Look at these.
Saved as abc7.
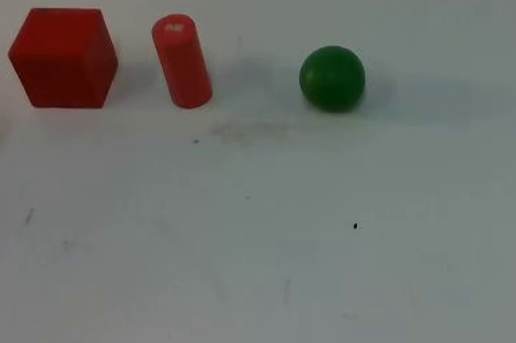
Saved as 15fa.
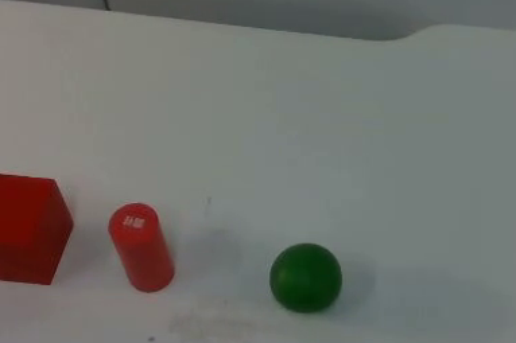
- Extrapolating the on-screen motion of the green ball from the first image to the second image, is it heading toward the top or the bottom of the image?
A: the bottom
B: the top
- A
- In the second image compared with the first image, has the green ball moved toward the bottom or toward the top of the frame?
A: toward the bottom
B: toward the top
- A
